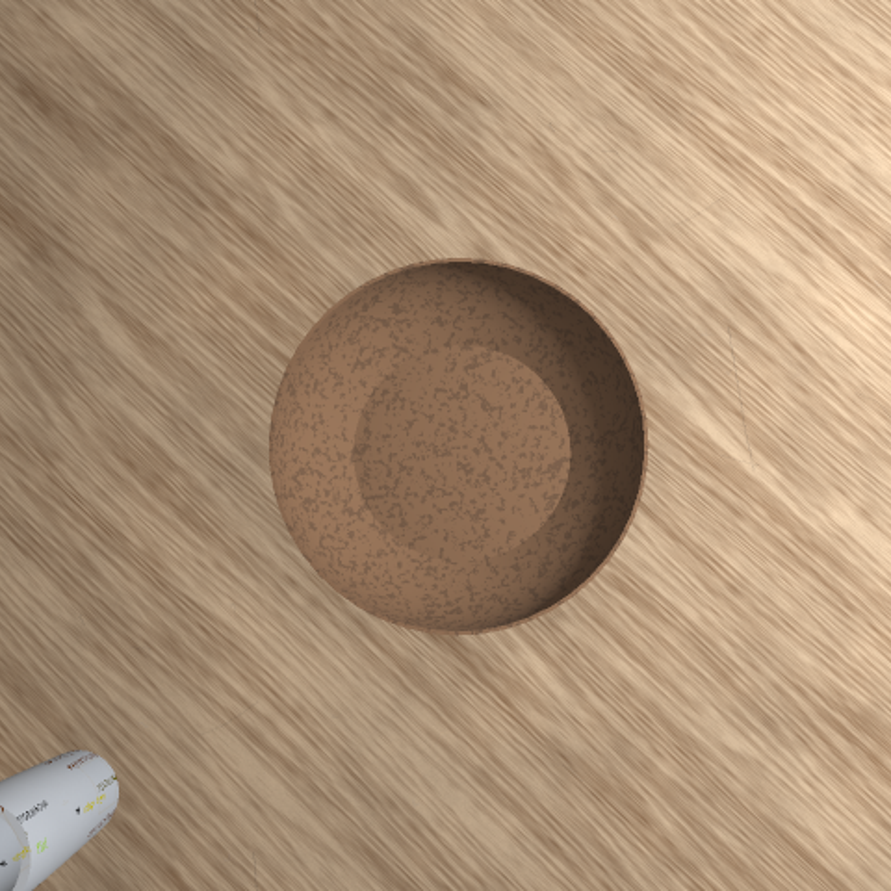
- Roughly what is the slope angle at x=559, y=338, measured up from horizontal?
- approx. 51°
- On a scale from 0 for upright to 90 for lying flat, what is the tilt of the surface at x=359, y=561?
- approx. 39°
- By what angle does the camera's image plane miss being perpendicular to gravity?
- approx. 7°
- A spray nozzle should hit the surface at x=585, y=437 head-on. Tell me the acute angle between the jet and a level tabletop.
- approx. 53°
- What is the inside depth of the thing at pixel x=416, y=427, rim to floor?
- approx. 3.4cm
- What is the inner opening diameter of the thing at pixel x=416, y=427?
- approx. 12.4cm
